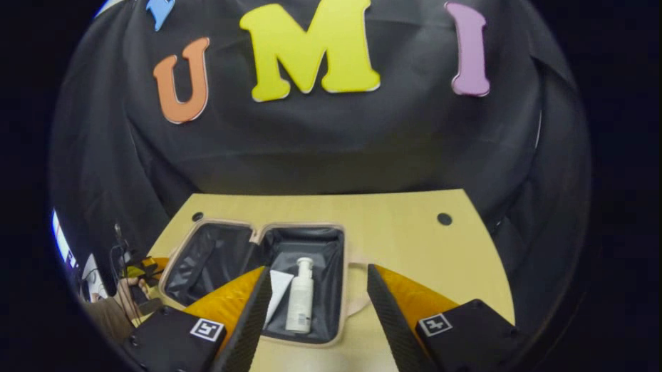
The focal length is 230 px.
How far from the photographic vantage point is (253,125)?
65.7 centimetres

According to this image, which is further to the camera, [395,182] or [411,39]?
[395,182]

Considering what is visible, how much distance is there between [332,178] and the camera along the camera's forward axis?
0.752 meters

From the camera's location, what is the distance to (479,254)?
50.2cm

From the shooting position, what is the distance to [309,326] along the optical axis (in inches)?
14.47

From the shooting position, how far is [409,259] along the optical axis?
1.725ft

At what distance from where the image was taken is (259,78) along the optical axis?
21.95 inches

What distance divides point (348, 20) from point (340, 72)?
0.567ft

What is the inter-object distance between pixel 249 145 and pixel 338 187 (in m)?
0.327

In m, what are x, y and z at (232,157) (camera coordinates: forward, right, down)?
(0.722, -0.324, -0.112)

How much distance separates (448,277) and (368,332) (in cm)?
23.5

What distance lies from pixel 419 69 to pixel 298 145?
42.5 centimetres

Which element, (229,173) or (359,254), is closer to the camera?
(359,254)

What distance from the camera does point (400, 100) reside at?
57.9 centimetres

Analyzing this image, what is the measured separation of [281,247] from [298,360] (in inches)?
12.84

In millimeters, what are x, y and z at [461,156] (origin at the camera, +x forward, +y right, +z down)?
(678, 428, -113)

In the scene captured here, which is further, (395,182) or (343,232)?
(395,182)

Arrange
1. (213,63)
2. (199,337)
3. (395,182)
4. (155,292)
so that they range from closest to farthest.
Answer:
(199,337) → (155,292) → (213,63) → (395,182)

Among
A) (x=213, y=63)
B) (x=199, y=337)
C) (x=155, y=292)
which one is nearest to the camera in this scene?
(x=199, y=337)

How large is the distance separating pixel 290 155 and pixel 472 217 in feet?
1.979

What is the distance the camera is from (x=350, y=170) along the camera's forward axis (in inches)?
28.80

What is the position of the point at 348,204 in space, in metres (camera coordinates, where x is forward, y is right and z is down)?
(0.725, 0.054, 0.065)

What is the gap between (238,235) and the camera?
0.566m
